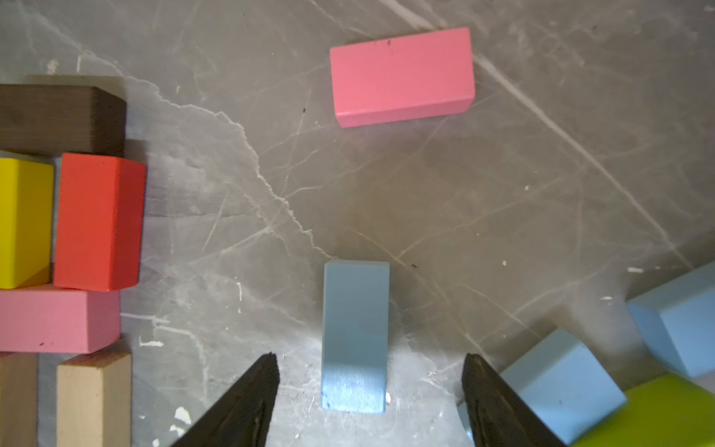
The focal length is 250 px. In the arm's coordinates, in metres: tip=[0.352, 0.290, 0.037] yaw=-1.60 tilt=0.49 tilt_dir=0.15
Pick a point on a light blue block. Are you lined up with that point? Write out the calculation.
Light blue block: pixel (356, 284)
Going straight down, the gripper lands at: (368, 356)
Gap right in the picture: about -0.005 m
Gap up in the picture: about 0.027 m
Picture right, in the arm's axes = (cos(yaw), sin(yaw)) = (cos(-1.60), sin(-1.60)) = (-0.029, -1.000)
Picture up, in the arm's axes = (-sin(yaw), cos(yaw)) = (1.000, -0.029)
Move = gap right * picture right + gap up * picture up = -0.005 * (-0.029, -1.000) + 0.027 * (1.000, -0.029) = (0.027, 0.004) m
Target = tip + move = (0.352, 0.290) + (0.027, 0.004) = (0.379, 0.294) m
Length of the move = sqrt(0.027^2 + 0.004^2) = 0.027 m
Lined up (within 0.02 m)? 0.027 >= 0.02, so no
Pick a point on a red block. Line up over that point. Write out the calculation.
Red block: pixel (102, 183)
Going straight down, the gripper lands at: (368, 356)
Gap right in the picture: about -0.126 m
Gap up in the picture: about 0.068 m
Picture right, in the arm's axes = (cos(yaw), sin(yaw)) = (cos(-1.60), sin(-1.60)) = (-0.029, -1.000)
Picture up, in the arm's axes = (-sin(yaw), cos(yaw)) = (1.000, -0.029)
Move = gap right * picture right + gap up * picture up = -0.126 * (-0.029, -1.000) + 0.068 * (1.000, -0.029) = (0.072, 0.124) m
Target = tip + move = (0.352, 0.290) + (0.072, 0.124) = (0.424, 0.414) m
Length of the move = sqrt(0.072^2 + 0.124^2) = 0.143 m
Lined up before the move (within 0.02 m)? 0.143 >= 0.02, so no
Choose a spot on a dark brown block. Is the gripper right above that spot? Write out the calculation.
Dark brown block: pixel (78, 121)
Going straight down, the gripper lands at: (368, 356)
Gap right in the picture: about -0.140 m
Gap up in the picture: about 0.096 m
Picture right, in the arm's axes = (cos(yaw), sin(yaw)) = (cos(-1.60), sin(-1.60)) = (-0.029, -1.000)
Picture up, in the arm's axes = (-sin(yaw), cos(yaw)) = (1.000, -0.029)
Move = gap right * picture right + gap up * picture up = -0.140 * (-0.029, -1.000) + 0.096 * (1.000, -0.029) = (0.100, 0.137) m
Target = tip + move = (0.352, 0.290) + (0.100, 0.137) = (0.452, 0.427) m
Length of the move = sqrt(0.100^2 + 0.137^2) = 0.170 m
Lined up (within 0.02 m)? 0.170 >= 0.02, so no
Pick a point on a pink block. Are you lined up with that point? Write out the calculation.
Pink block: pixel (403, 78)
Going straight down, the gripper lands at: (368, 356)
Gap right in the picture: about 0.014 m
Gap up in the picture: about 0.110 m
Picture right, in the arm's axes = (cos(yaw), sin(yaw)) = (cos(-1.60), sin(-1.60)) = (-0.029, -1.000)
Picture up, in the arm's axes = (-sin(yaw), cos(yaw)) = (1.000, -0.029)
Move = gap right * picture right + gap up * picture up = 0.014 * (-0.029, -1.000) + 0.110 * (1.000, -0.029) = (0.110, -0.017) m
Target = tip + move = (0.352, 0.290) + (0.110, -0.017) = (0.462, 0.273) m
Length of the move = sqrt(0.110^2 + (-0.017)^2) = 0.111 m
Lined up (within 0.02 m)? 0.111 >= 0.02, so no
